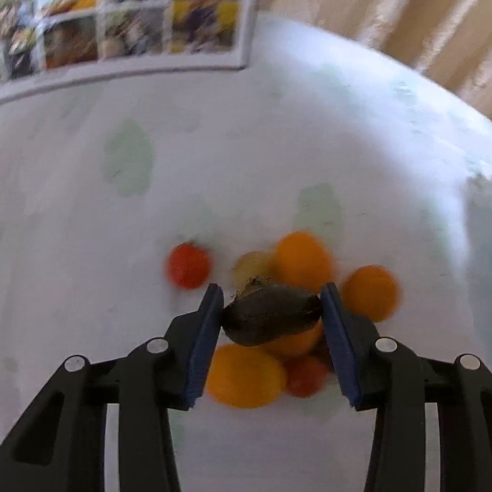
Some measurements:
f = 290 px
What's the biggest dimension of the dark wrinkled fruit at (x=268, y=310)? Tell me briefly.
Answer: Looks like 0.035 metres.
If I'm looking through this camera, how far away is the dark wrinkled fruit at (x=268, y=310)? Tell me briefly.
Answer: About 0.095 metres.
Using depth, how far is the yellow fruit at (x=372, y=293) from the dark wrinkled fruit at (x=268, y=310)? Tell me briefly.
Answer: Approximately 0.099 metres.
